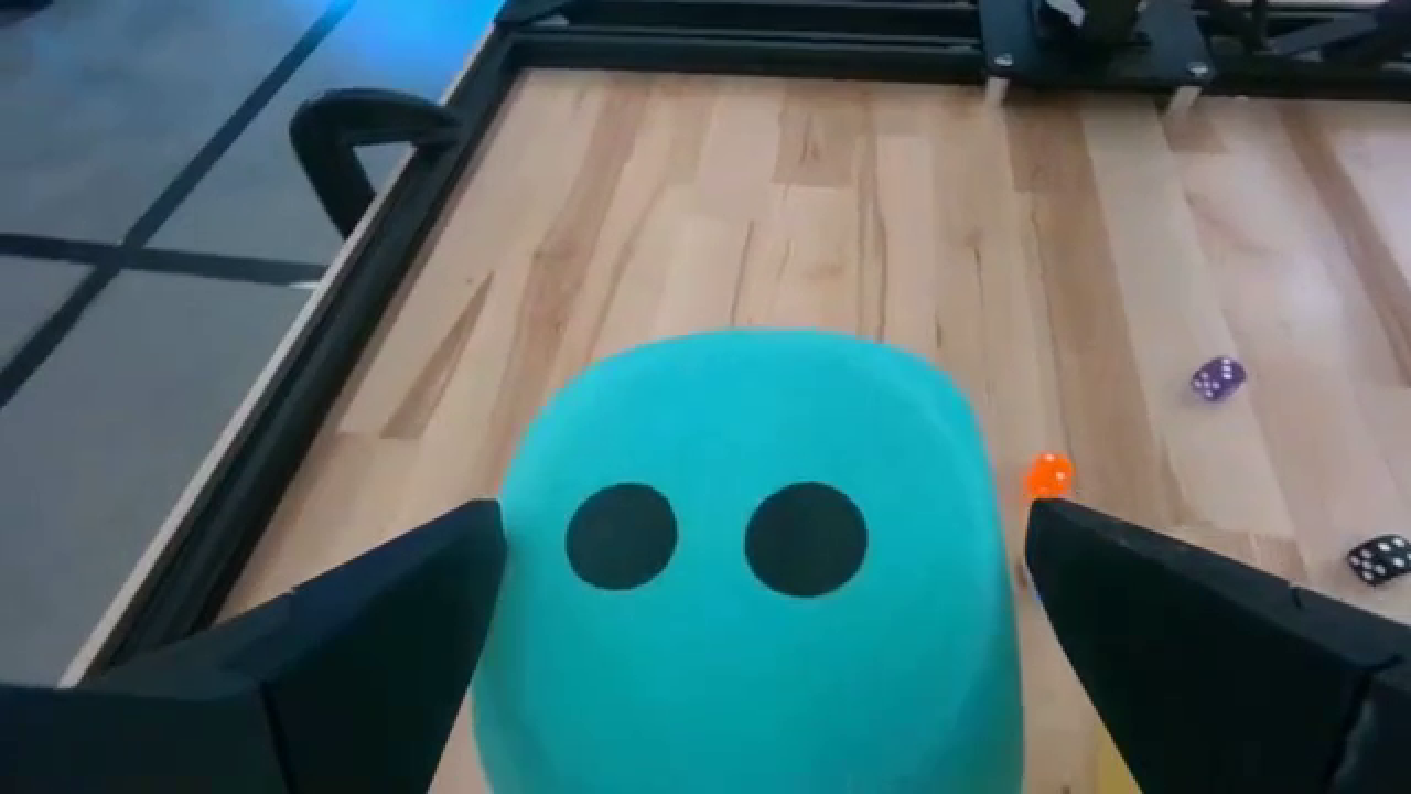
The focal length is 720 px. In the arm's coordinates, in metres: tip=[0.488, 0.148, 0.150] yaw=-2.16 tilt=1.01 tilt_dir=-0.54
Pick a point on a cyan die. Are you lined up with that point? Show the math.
Cyan die: at (759, 550)
Going straight down, the gripper lands at: (775, 528)
Offset right in the picture: about -0.002 m
Offset up in the picture: about -0.005 m
Picture right, in the arm's axes = (cos(yaw), sin(yaw)) = (cos(-2.16), sin(-2.16)) = (-0.556, -0.831)
Picture up, in the arm's axes = (-sin(yaw), cos(yaw)) = (0.831, -0.556)
Move = offset right * picture right + offset up * picture up = -0.002 * (-0.556, -0.831) + (-0.005) * (0.831, -0.556) = (-0.003, 0.004) m
Target = tip + move = (0.488, 0.148) + (-0.003, 0.004) = (0.485, 0.152) m
Length of the move = sqrt((-0.003)^2 + 0.004^2) = 0.005 m
Lined up (within 0.02 m)? 0.005 < 0.02, so yes
